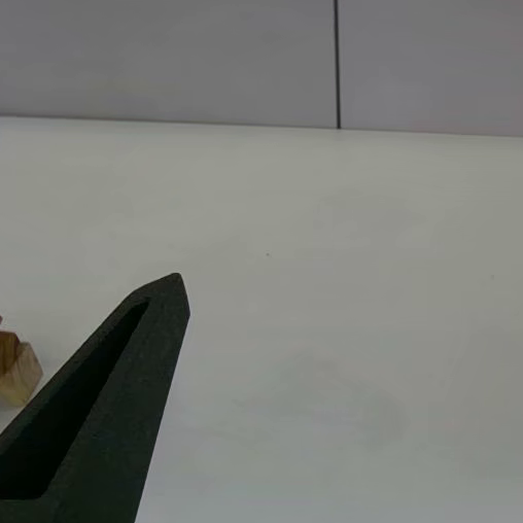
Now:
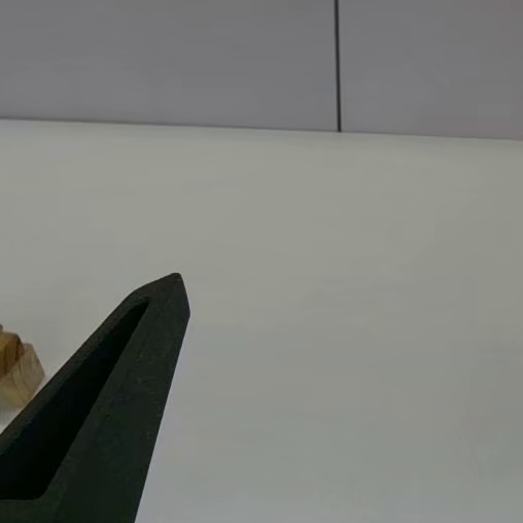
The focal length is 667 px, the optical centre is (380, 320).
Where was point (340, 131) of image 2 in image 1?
[340, 128]
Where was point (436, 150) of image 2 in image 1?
[436, 148]
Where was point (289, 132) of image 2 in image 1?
[289, 129]
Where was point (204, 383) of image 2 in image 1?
[203, 383]
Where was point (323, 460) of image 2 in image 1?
[323, 461]
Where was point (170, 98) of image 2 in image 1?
[169, 95]
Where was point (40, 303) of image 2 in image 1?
[38, 302]
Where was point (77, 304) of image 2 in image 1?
[75, 303]
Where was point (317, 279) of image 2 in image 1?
[317, 278]
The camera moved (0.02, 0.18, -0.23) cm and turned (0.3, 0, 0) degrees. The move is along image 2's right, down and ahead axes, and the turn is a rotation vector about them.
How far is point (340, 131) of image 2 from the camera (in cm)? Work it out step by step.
Match in image 1: (340, 128)
Lens distortion: small
Corrected for the turn = (340, 128) rotated by (-0.3, 0, 0) degrees = (340, 132)
Disparity in y = 132 − 131 = 1 px, too small to triangulate
Depth by eye ≈ 70.6 cm
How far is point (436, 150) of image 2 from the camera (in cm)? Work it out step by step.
Match in image 1: (436, 148)
Lens distortion: small
Corrected for the turn = (436, 148) rotated by (-0.3, 0, 0) degrees = (436, 152)
Disparity in y = 152 − 150 = 2 px, too small to triangulate
Depth by eye ≈ 67.6 cm
